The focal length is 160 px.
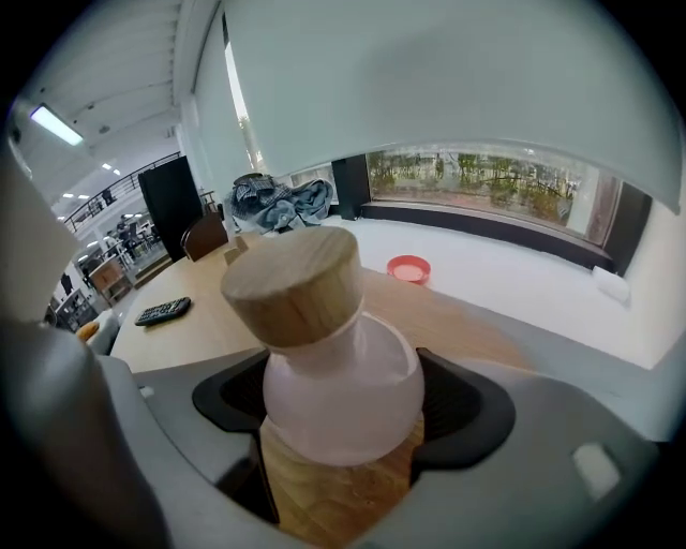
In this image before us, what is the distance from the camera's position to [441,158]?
0.427 meters

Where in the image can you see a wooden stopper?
[292,284]

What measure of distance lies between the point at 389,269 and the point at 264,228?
0.650 metres

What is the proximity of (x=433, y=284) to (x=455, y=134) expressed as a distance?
12.48 inches

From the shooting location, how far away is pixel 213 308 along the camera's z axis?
215 mm

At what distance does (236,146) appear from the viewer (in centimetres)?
98.1

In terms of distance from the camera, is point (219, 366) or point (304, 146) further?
point (304, 146)

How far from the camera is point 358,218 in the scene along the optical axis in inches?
25.76

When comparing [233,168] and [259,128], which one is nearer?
[259,128]

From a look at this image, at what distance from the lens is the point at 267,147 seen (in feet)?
2.426

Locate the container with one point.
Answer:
(337,375)

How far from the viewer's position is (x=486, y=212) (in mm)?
393

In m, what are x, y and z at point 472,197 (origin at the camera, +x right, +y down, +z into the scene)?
(0.420, -0.237, 0.424)

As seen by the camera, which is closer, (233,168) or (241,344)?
(241,344)

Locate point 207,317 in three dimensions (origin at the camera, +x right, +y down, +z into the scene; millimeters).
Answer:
(-208, 73, 198)

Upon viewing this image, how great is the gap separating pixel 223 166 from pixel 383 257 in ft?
6.746

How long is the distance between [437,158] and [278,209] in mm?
651

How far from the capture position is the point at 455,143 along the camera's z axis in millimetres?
244

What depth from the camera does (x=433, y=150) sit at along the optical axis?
42.7 centimetres
